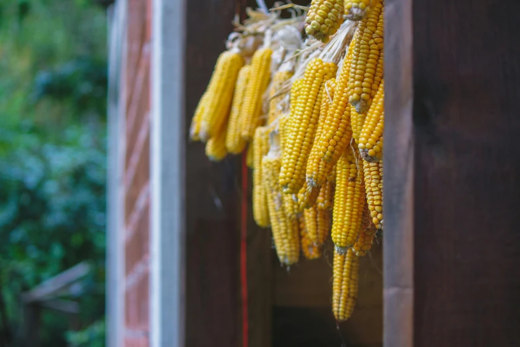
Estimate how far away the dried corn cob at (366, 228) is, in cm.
101.3
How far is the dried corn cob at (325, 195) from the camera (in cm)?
109.1
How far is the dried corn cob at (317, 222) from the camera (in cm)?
115.3
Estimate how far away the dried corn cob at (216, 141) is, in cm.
160.5
